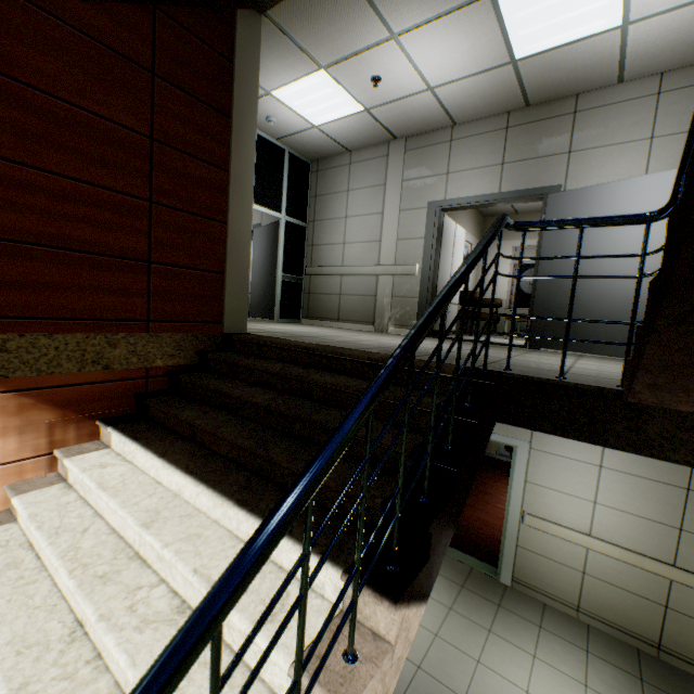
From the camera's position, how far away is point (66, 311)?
100 inches

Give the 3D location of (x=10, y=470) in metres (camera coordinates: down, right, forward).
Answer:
(0.85, -2.33, 2.40)

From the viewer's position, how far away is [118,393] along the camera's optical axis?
2893 millimetres

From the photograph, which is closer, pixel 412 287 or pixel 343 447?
pixel 343 447

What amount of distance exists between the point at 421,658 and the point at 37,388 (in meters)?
4.66

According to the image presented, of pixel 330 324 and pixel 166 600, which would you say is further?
pixel 330 324

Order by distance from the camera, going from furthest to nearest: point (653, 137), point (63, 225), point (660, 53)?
1. point (653, 137)
2. point (660, 53)
3. point (63, 225)

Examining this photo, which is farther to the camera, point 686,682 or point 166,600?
point 686,682

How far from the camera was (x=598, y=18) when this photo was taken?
3.33 m

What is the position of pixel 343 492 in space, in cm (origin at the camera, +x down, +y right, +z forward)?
(44, -1, 104)

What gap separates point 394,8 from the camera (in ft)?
11.1

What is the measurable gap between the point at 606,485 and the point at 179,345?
530 cm

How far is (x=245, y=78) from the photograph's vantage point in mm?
3449

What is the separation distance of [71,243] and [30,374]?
38.1 inches

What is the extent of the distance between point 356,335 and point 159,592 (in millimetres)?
3566

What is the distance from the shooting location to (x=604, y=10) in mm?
3240

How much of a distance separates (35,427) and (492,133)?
6251mm

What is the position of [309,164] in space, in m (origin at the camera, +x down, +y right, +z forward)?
(-3.71, -0.76, 7.04)

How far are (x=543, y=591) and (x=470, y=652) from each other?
1.58m

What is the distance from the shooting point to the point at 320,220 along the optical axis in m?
7.00

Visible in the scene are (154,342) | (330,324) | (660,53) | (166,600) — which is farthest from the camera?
(330,324)

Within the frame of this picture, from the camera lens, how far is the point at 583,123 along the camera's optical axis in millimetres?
4414

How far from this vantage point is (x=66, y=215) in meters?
2.48
